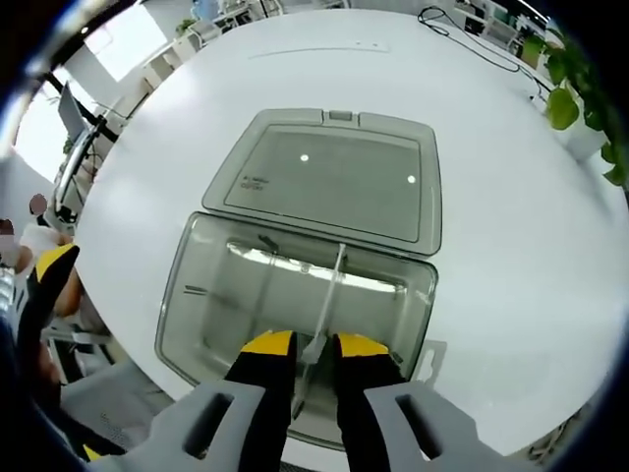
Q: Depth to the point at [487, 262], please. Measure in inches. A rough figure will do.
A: 5 inches
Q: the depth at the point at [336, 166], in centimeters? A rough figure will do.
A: 14 centimeters
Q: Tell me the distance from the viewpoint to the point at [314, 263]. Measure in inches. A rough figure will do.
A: 6 inches
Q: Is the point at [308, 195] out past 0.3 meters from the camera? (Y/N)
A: N
